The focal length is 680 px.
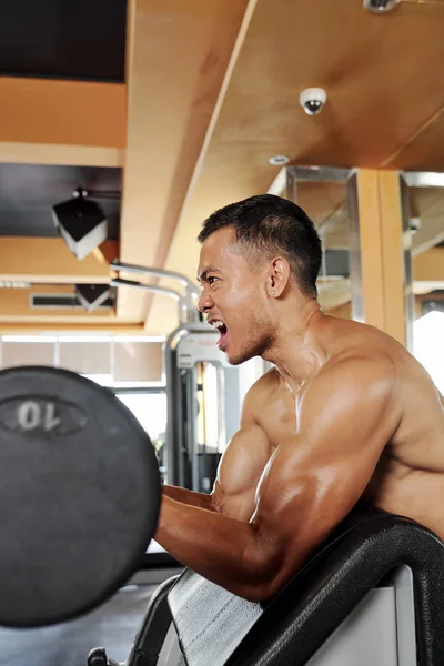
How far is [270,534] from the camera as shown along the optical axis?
855mm

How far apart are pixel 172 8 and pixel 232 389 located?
3.40 metres

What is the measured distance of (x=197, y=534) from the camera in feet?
2.70

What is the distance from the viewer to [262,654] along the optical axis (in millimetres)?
732

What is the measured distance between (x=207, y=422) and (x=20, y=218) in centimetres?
242

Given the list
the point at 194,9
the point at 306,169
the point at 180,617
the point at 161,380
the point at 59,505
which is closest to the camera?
the point at 59,505

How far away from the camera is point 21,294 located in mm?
8156

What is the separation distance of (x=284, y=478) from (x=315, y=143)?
8.22ft

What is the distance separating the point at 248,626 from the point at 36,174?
14.7 ft

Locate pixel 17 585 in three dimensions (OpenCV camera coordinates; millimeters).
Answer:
(-151, 186, 501)

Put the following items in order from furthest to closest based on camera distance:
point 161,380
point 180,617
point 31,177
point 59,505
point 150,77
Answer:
point 161,380 → point 31,177 → point 150,77 → point 180,617 → point 59,505

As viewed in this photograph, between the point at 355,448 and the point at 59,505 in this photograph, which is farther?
the point at 355,448

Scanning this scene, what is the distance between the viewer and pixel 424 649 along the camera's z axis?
0.77 metres

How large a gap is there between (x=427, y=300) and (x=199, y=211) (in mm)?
1453

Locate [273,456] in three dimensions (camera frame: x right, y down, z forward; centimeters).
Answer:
(7, 17, 91)

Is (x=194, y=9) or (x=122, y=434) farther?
(x=194, y=9)

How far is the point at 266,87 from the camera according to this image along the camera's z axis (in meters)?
2.58

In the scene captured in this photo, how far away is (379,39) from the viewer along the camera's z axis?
2.23 m

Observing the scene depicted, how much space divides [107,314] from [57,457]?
841cm

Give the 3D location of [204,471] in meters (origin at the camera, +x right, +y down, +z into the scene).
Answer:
(-0.12, 1.00, 4.92)

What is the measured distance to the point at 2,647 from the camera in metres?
2.63

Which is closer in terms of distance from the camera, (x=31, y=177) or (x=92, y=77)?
(x=92, y=77)

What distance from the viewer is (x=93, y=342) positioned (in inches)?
381
